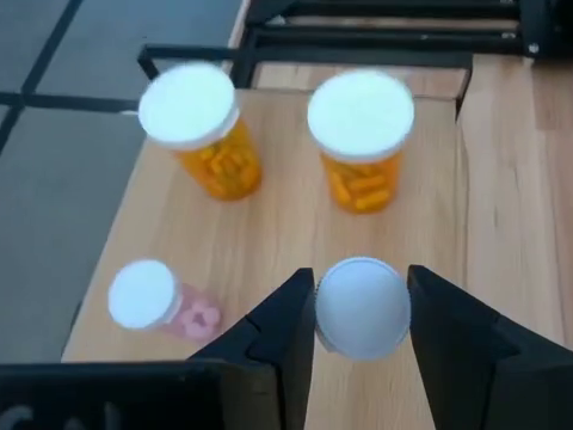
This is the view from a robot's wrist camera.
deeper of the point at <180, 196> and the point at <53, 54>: the point at <53, 54>
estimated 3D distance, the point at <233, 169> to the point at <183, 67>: 0.053 meters
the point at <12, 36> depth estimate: 1.904 meters
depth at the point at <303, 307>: 0.081 meters
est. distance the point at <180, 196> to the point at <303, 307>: 0.172 meters
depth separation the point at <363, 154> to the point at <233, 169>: 0.052 meters
